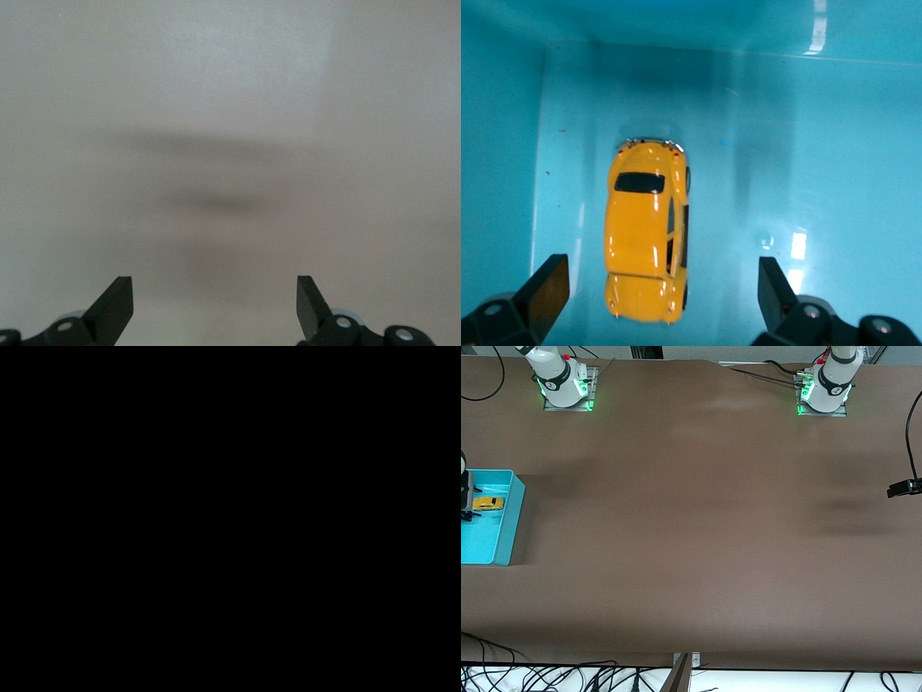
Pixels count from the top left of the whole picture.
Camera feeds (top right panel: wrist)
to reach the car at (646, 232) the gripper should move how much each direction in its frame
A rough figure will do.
9 millimetres left, 16 millimetres up, 1 millimetre forward

